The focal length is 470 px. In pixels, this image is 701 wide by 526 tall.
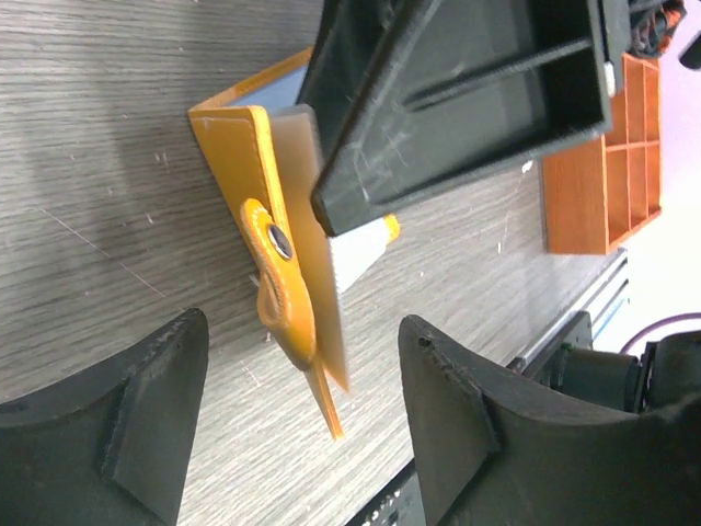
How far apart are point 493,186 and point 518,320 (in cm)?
11.8

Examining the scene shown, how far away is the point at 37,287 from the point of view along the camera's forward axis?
0.134 meters

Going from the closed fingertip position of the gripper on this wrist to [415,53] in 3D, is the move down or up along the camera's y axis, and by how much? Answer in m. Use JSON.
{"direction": "up", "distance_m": 0.070}

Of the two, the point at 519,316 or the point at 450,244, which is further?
the point at 519,316

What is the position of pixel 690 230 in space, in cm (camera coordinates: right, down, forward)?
(43.0, -4.1, 63.7)

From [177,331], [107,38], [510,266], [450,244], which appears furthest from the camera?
[510,266]

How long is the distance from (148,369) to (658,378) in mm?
414

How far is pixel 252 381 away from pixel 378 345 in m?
0.088

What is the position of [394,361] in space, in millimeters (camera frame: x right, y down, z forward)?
(25, 56, 275)

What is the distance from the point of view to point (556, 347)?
0.460 meters

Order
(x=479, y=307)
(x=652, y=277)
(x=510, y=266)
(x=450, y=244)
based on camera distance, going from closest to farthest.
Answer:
1. (x=450, y=244)
2. (x=479, y=307)
3. (x=510, y=266)
4. (x=652, y=277)

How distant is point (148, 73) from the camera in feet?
0.525

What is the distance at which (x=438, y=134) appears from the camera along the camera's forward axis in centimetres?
12.5

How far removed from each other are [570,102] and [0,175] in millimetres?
160

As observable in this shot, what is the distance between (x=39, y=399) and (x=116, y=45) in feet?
0.411

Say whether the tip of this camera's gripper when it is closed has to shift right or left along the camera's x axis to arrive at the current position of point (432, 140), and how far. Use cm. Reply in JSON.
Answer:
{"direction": "right", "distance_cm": 3.6}

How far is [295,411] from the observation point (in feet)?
0.710

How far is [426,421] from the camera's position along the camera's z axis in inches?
4.56

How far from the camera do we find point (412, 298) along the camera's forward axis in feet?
0.946

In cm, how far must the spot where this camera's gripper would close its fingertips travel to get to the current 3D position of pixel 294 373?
7.5

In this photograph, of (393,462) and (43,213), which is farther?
(393,462)

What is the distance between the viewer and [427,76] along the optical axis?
4.70 inches

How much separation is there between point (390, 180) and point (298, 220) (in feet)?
0.097

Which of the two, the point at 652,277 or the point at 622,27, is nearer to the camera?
the point at 622,27

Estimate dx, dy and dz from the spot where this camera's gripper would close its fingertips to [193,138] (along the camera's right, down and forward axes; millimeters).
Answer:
(-44, -66, 25)

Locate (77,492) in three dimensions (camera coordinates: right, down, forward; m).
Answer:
(-0.039, 0.033, 0.063)

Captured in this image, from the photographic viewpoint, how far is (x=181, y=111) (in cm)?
17.0
